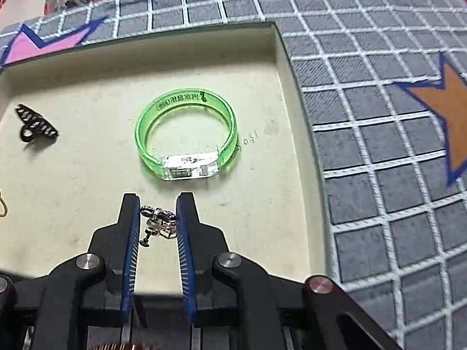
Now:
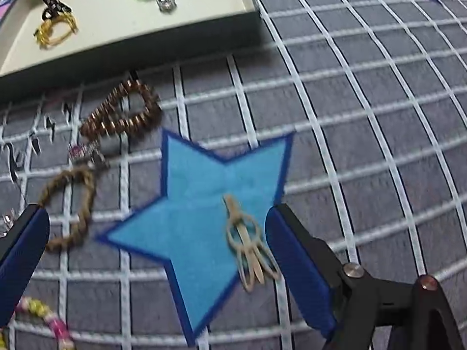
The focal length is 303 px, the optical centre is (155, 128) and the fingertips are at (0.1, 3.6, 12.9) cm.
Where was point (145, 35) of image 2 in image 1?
[155, 294]
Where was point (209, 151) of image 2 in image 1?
out of view
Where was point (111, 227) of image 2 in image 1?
out of view
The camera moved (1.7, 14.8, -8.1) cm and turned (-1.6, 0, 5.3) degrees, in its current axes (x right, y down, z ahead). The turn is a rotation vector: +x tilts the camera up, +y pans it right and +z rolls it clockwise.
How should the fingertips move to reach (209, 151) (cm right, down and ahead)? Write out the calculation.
In image 1: out of view, so can't triangulate
Depth by eye: about 18.9 cm
Right of the camera = (x - centre x) * depth / focal length = (209 - 155) * 18.9 / 303 = 3.4 cm
Down from the camera = (y - centre y) * depth / focal length = (151 - 128) * 18.9 / 303 = 1.4 cm
From the fingertips = (right, down, depth) - fingertips = (3.4, 1.4, 18.9) - (0.1, 3.6, 12.9) = (3.3, -2.2, 6.0) cm
Is that point where the fingertips would close? no
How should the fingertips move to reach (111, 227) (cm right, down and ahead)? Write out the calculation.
In image 1: out of view, so can't triangulate
Depth by eye: about 18.1 cm
Right of the camera: about -2.7 cm
Down from the camera: about 6.2 cm
From the fingertips = (right, down, depth) - fingertips = (-2.7, 6.2, 18.1) - (0.1, 3.6, 12.9) = (-2.8, 2.6, 5.2) cm
Is that point where the fingertips would close? no
